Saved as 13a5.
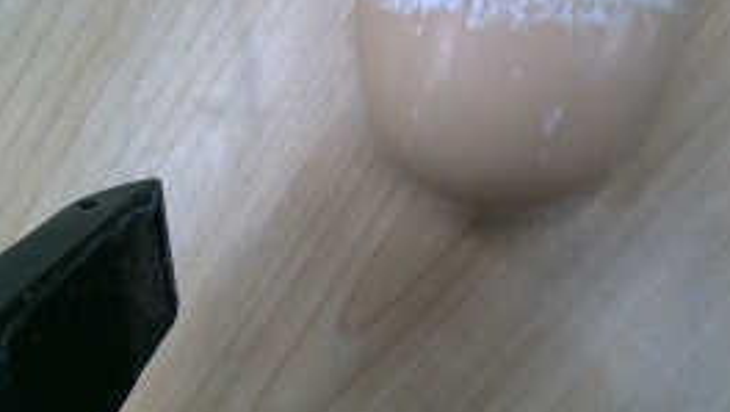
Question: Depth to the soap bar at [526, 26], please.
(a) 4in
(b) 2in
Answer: (a)

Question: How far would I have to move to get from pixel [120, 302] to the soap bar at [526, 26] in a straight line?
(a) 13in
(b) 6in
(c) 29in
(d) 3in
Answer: (d)

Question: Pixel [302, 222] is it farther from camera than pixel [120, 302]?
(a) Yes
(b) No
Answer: (a)

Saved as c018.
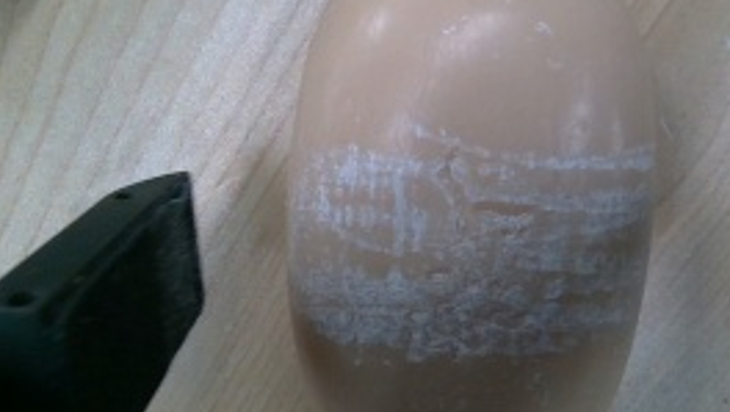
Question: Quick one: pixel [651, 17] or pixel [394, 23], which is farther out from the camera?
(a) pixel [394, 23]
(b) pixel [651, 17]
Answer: (b)

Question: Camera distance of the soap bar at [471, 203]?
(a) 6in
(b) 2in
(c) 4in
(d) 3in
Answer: (d)

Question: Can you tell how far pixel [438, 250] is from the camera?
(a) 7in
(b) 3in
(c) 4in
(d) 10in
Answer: (b)

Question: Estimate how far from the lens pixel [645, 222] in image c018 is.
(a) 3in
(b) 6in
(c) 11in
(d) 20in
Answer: (a)

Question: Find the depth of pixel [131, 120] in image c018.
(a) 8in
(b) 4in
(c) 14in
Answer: (b)

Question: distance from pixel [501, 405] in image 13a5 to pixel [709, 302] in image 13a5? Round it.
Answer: 2in

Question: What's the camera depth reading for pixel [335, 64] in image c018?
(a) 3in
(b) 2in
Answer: (a)

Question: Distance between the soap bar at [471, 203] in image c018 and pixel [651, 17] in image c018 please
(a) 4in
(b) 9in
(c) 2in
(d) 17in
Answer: (c)

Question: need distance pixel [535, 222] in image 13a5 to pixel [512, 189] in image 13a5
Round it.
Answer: 1in

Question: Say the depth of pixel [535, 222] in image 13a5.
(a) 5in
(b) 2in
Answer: (a)

